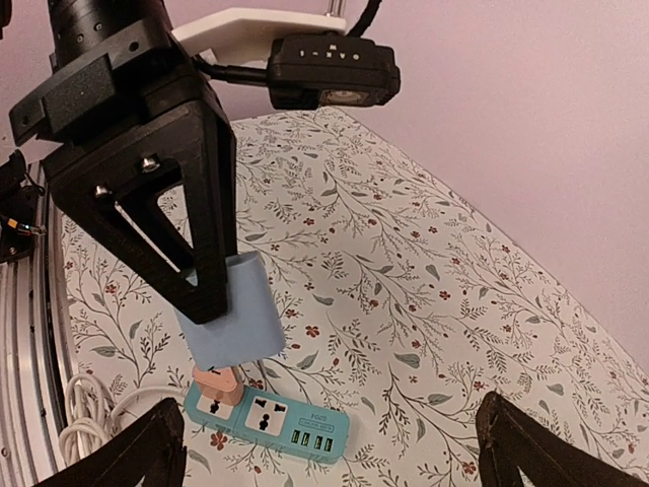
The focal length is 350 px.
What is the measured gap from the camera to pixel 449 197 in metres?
0.663

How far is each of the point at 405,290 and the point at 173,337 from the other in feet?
1.010

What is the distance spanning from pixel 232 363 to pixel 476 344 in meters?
0.379

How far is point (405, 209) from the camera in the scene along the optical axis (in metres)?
0.609

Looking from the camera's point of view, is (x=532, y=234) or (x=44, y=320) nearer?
(x=44, y=320)

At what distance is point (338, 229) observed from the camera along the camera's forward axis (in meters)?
0.544

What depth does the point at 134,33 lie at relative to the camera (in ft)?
0.260

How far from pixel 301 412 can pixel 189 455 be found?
0.122 metres

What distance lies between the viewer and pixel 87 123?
0.286 feet

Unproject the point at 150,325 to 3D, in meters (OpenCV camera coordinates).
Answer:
(-0.210, 0.100, 0.372)

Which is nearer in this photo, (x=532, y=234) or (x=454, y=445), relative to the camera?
(x=454, y=445)

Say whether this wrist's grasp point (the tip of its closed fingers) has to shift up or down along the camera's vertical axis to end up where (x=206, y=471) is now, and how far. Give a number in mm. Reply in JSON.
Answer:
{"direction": "down", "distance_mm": 167}

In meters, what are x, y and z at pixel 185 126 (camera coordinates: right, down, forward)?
(-0.045, -0.037, 0.100)

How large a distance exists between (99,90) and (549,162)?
605 mm

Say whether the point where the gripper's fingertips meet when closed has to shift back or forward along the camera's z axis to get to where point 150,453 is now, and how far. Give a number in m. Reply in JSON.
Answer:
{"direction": "back", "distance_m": 0.022}

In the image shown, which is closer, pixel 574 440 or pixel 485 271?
pixel 574 440

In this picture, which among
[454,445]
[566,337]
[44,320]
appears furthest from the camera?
[566,337]

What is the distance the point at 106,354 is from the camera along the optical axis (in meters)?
0.332

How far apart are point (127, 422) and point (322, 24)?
1.241 ft

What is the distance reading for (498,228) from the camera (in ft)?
2.011

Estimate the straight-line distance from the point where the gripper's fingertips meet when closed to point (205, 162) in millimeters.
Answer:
89

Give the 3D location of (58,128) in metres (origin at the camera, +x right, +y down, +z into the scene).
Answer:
(-0.083, -0.035, 0.081)

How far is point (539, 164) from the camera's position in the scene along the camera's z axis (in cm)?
50.3

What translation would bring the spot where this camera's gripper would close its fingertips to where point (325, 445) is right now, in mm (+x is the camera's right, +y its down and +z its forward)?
(-2, 135, 188)

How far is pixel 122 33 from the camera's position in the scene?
78mm

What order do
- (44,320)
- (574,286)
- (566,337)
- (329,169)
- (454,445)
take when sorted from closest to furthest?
(454,445) < (44,320) < (566,337) < (574,286) < (329,169)

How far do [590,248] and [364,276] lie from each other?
39.0cm
